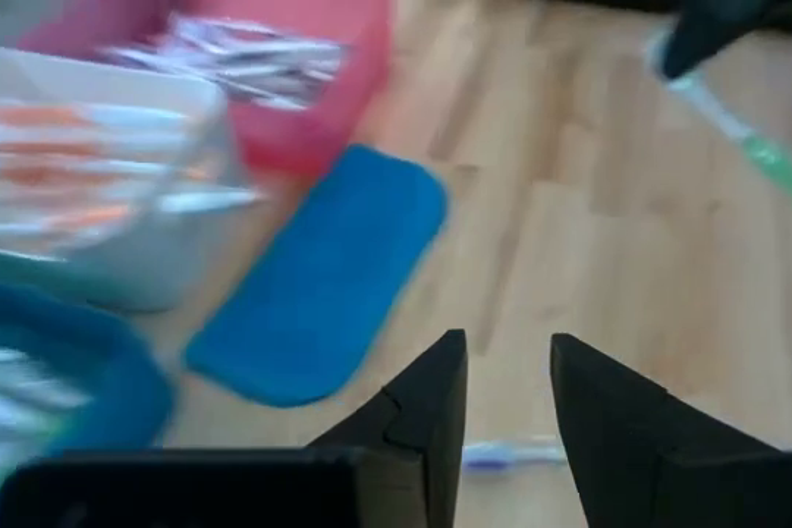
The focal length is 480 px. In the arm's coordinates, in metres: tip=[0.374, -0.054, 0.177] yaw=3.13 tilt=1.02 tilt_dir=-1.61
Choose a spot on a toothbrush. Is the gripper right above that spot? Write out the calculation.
Toothbrush: pixel (497, 455)
Going straight down, the gripper lands at: (474, 508)
Error right in the image ≈ 0.013 m
Error up in the image ≈ 0.025 m
Image right, in the arm's axes = (cos(yaw), sin(yaw)) = (cos(3.13), sin(3.13)) = (-1.000, 0.012)
Image up, in the arm's axes = (-sin(yaw), cos(yaw)) = (-0.012, -1.000)
Move = error right × image right + error up × image up = 0.013 × (-1.000, 0.012) + 0.025 × (-0.012, -1.000) = (-0.013, -0.025) m
Goal = tip + move = (0.374, -0.054) + (-0.013, -0.025) = (0.361, -0.079) m
Distance to move = √((-0.013)² + (-0.025)²) = 0.028 m
Lined up (within 0.02 m)? 0.028 ≥ 0.02, so no
